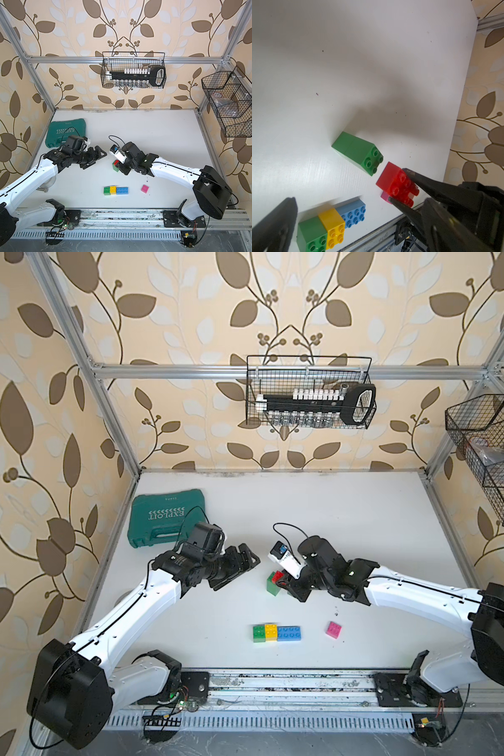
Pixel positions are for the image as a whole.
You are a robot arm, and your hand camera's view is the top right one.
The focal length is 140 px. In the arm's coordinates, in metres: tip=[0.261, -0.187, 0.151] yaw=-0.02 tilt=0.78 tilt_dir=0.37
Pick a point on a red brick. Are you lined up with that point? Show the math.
Red brick: at (395, 185)
Going straight down, the gripper lands at: (294, 150)
Offset right in the image: about 0.087 m
Offset up in the image: about -0.037 m
Image right, in the arm's axes = (cos(yaw), sin(yaw)) = (cos(-0.02), sin(-0.02)) = (1.000, -0.020)
Image up, in the arm's axes = (-sin(yaw), cos(yaw)) = (0.020, 1.000)
Move = offset right * image right + offset up * image up = 0.087 * (1.000, -0.020) + (-0.037) * (0.020, 1.000) = (0.086, -0.039) m
Goal = tip + move = (0.261, -0.187) + (0.086, -0.039) = (0.347, -0.226) m
Length of the move = sqrt(0.086^2 + (-0.039)^2) = 0.094 m
Lined up (within 0.02 m)? 0.094 >= 0.02, so no
